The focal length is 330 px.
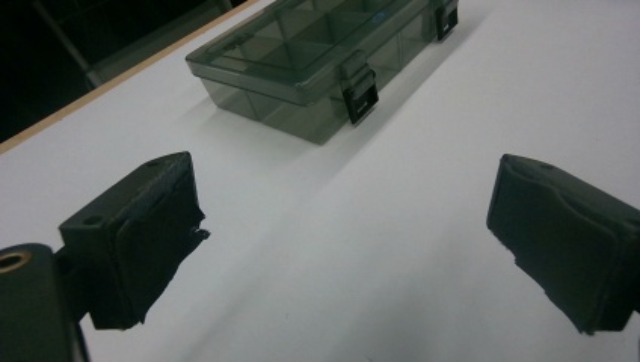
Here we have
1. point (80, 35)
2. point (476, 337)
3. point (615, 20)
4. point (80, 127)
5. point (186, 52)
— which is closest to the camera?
point (476, 337)

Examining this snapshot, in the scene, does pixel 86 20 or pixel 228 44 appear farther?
pixel 86 20

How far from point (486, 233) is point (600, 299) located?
0.083 m

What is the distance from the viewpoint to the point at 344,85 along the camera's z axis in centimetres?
19.8

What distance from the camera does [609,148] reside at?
0.158 m

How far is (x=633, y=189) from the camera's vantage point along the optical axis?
14.0 cm

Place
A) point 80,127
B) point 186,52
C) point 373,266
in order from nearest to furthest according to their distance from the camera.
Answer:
point 373,266
point 80,127
point 186,52

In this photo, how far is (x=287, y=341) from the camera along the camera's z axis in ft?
0.430

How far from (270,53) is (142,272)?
0.643 feet

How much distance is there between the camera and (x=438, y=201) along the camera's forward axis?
0.528ft

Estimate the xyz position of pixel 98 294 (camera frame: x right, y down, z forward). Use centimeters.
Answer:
(-4.5, 2.3, 6.6)

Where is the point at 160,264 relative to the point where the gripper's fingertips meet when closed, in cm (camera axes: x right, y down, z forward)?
(-4.2, 2.4, -3.1)

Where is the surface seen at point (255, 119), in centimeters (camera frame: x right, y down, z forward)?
(-4.9, -4.7, 25.1)

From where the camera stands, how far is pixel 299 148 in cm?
21.7

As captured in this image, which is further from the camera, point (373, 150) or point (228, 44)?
point (228, 44)

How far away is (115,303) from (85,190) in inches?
8.82

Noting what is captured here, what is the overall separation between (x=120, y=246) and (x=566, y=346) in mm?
136

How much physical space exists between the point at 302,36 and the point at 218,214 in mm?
149

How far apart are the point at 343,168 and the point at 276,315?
91 mm

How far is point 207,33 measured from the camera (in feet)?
1.422

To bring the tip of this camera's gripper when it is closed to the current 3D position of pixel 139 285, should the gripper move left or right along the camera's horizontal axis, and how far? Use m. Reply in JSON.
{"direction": "left", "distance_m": 0.043}

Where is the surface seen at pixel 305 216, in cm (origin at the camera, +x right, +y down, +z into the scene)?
(-0.8, 1.9, 17.5)

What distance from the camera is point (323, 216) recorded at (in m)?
0.172

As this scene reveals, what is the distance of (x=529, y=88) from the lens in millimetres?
203

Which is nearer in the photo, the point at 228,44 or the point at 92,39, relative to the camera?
the point at 228,44

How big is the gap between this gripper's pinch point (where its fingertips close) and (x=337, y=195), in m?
0.073

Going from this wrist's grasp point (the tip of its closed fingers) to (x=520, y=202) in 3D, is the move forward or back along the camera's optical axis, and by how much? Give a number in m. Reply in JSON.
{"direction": "back", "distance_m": 0.028}
